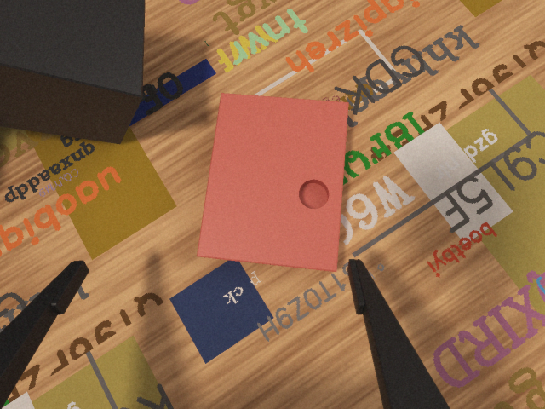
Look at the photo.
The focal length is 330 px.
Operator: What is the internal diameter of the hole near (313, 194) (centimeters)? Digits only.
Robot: 1.2
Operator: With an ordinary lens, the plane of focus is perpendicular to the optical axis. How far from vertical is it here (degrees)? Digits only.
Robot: 79
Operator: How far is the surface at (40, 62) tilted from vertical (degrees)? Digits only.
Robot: 54
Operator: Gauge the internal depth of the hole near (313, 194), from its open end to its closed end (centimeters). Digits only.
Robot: 0.6
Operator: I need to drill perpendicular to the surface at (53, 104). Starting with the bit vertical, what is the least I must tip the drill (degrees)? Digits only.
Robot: 90
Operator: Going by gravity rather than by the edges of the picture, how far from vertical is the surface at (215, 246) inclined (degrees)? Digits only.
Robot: 90
